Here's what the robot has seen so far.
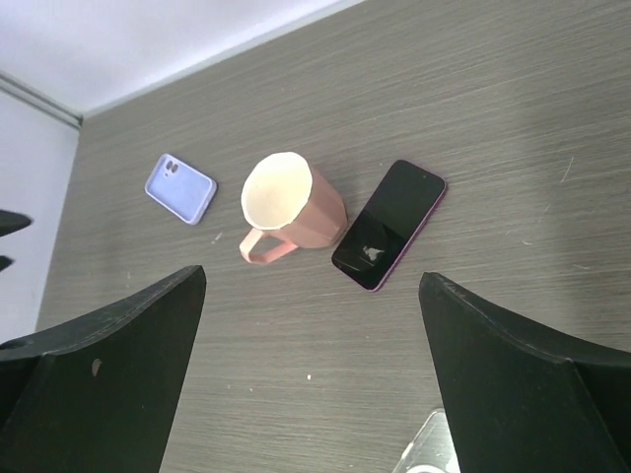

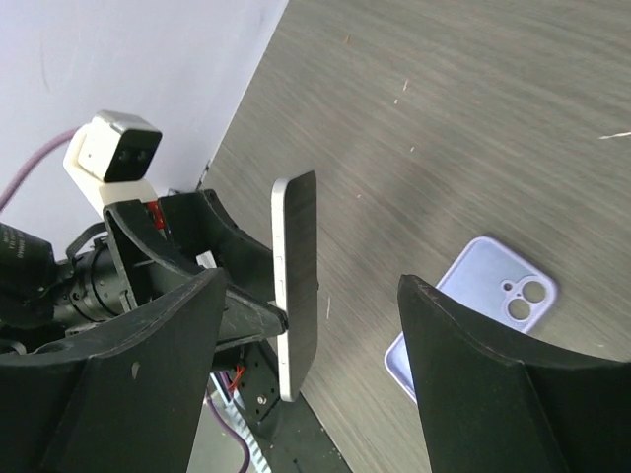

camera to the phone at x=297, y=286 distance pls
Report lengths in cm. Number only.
23.3
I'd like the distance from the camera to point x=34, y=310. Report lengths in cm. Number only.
26.0
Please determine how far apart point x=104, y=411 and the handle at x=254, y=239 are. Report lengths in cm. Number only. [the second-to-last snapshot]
31.3
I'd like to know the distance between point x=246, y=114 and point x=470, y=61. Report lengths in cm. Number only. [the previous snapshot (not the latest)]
32.5
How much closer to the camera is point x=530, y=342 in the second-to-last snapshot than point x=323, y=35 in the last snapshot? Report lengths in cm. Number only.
37.9
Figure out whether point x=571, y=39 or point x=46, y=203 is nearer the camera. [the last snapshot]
point x=571, y=39
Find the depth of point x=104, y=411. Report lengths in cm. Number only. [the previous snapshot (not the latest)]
8.2
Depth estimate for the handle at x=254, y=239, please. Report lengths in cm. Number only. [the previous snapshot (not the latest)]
39.2
